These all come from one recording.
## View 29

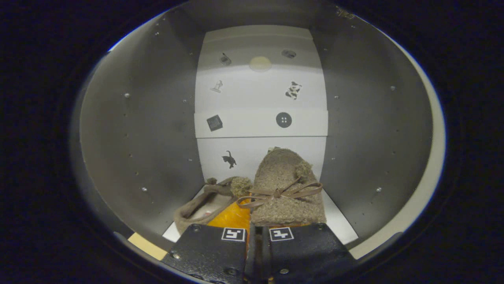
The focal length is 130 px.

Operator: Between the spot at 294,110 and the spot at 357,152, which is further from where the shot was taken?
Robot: The spot at 294,110, by depth.
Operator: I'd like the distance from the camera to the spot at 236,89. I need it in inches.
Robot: About 10.5 inches from the camera.
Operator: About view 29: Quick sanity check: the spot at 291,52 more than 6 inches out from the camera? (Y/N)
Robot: Y
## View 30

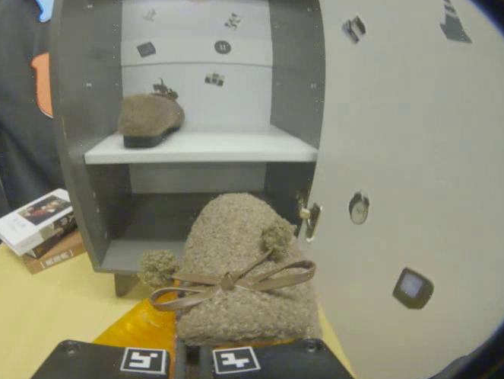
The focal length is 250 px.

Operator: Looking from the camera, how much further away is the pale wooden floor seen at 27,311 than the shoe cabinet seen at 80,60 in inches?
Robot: 1.8 inches farther.
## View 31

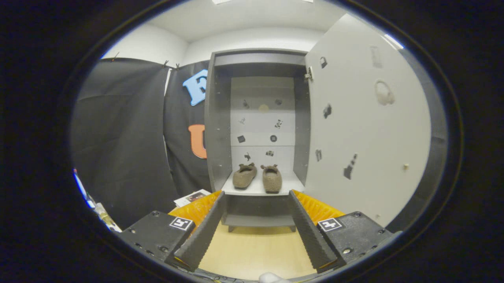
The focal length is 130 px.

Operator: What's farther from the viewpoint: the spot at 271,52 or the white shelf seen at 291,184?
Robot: I think the white shelf seen at 291,184.
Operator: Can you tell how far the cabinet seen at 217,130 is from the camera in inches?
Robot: It's roughly 18.6 inches from the lens.
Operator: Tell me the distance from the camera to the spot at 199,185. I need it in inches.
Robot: It's roughly 34.6 inches from the lens.
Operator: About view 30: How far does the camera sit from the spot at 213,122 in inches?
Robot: Maybe 20.9 inches.
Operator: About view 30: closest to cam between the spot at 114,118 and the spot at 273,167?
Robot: Pretty sure it's the spot at 114,118.
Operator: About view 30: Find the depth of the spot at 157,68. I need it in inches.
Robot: Estimated at 17.5 inches.
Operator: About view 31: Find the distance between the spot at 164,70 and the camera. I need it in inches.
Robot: Roughly 25.8 inches.
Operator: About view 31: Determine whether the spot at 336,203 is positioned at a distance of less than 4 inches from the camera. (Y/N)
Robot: N
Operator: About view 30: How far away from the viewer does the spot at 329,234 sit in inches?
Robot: Depth: 12.6 inches.
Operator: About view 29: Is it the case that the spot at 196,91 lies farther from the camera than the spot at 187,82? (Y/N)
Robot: Y
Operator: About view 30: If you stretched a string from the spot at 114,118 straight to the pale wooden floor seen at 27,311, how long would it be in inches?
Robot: They're about 20.6 inches apart.
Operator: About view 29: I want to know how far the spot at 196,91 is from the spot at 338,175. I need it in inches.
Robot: approx 16.2 inches
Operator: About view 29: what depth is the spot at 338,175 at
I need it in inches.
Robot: Somewhere near 9.1 inches.
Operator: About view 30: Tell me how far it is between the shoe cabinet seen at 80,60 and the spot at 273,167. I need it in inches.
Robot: Straight line: 18.2 inches.
